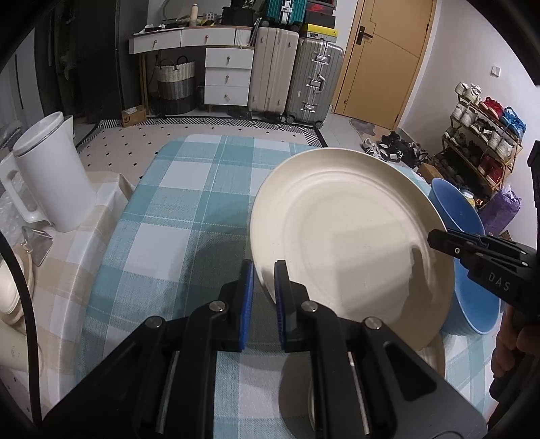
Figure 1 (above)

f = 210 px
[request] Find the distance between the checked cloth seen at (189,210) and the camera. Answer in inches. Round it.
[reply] 12 in
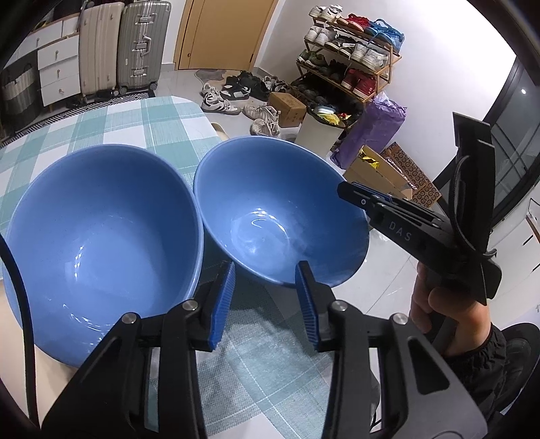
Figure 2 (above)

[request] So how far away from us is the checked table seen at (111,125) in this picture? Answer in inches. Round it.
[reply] 13 in
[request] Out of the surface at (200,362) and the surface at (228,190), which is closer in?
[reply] the surface at (200,362)
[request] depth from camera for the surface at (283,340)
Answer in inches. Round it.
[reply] 8 in
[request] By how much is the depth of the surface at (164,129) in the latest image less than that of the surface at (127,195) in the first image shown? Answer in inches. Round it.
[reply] 5 in
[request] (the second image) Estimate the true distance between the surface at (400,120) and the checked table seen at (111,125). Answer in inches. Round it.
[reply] 67 in
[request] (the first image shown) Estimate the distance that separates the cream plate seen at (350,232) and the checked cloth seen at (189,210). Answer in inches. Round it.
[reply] 9 in
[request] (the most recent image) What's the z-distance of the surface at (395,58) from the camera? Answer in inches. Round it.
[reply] 42 in
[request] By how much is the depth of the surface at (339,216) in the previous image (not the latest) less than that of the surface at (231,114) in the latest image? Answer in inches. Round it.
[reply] 51 in
